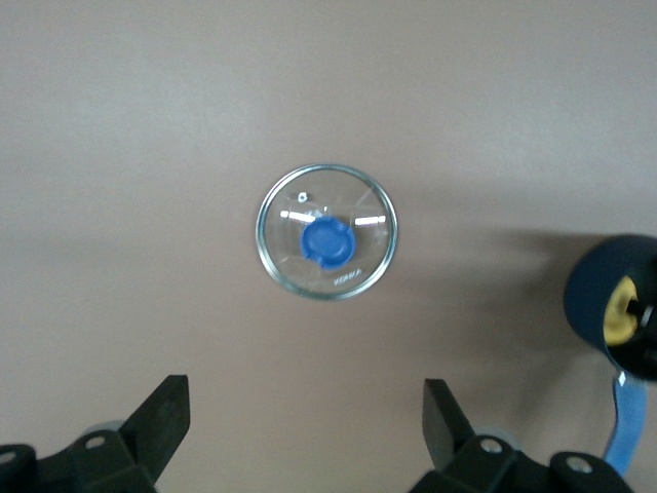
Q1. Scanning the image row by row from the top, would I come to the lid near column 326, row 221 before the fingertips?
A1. Yes.

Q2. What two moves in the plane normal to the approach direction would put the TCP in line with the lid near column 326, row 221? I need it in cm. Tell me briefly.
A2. Roughly 0.5cm to the right and 7.0cm up.

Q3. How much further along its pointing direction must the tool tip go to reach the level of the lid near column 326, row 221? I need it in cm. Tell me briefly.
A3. About 28.7cm, forward only.

